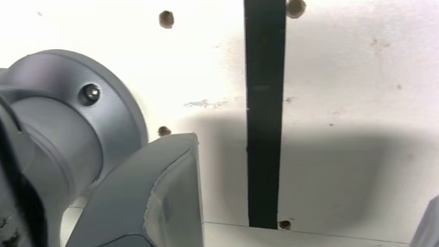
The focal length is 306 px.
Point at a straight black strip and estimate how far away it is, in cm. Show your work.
Pixel: (265, 109)
Edge pixels: (247, 107), (282, 107)
Size in the image = 282 - 247 = 35 px
Physical size ≈ 1.9 cm
Depth = focal length · physical size / size in the image = 306 · 1.9 / 35 = 16.6 cm
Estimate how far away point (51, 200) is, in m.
0.148
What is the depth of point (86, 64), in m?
0.175
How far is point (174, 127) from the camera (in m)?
0.192
